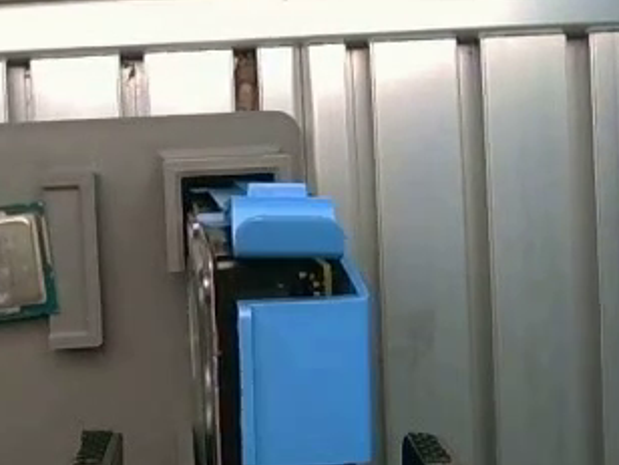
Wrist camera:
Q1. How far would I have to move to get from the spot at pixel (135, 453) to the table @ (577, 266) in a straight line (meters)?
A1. 0.171 m.

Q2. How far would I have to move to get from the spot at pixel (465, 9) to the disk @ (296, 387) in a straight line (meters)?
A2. 0.199 m.

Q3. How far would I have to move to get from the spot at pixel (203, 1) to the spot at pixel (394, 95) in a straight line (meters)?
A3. 0.076 m.

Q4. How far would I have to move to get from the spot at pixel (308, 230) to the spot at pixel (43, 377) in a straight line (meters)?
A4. 0.183 m.

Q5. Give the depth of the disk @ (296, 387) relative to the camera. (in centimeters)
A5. 12.6 cm.

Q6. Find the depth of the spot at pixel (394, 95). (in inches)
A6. 11.2 in.

